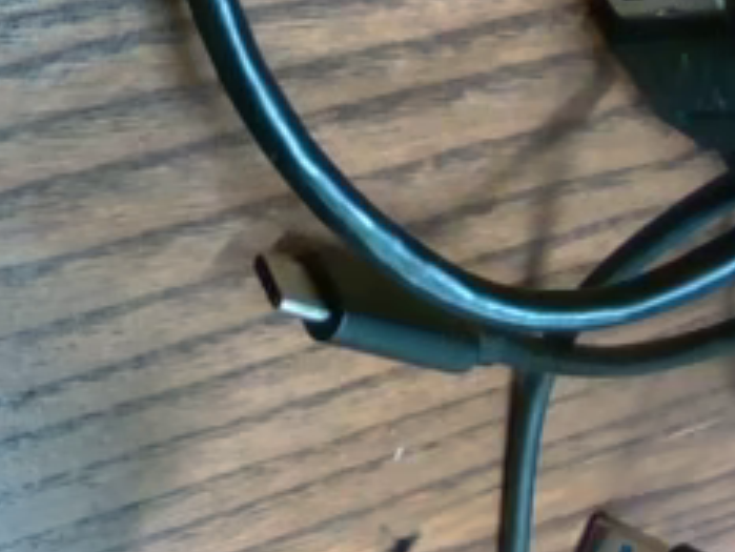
Depth-wise, which is further back, the spot at (402, 11) or the spot at (487, 433)? The spot at (487, 433)
Which of these is closer to the viewer: the spot at (632, 228) or the spot at (487, 146)? The spot at (487, 146)
which is deeper the spot at (657, 20) or the spot at (626, 465) The spot at (626, 465)
